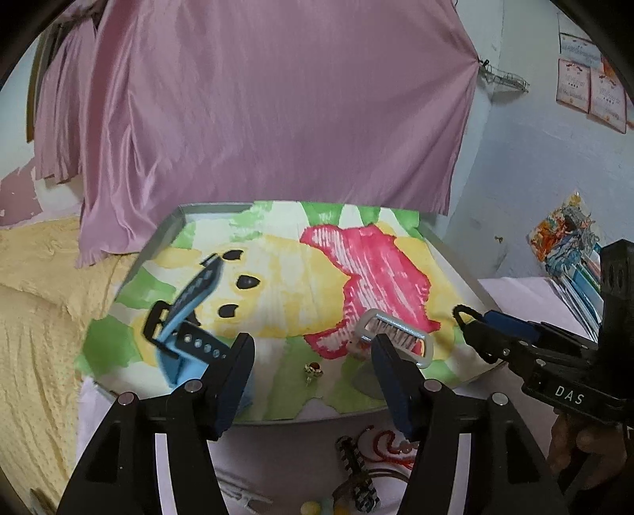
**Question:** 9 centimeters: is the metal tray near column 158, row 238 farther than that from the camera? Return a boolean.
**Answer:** true

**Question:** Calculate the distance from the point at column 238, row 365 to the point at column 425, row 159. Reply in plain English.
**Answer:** The point at column 425, row 159 lies at a distance from the point at column 238, row 365 of about 110.1 centimeters.

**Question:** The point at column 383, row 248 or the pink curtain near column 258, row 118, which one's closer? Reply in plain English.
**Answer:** Of the pink curtain near column 258, row 118 and the point at column 383, row 248, the one in front from the camera's view is the point at column 383, row 248.

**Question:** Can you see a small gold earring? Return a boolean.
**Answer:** true

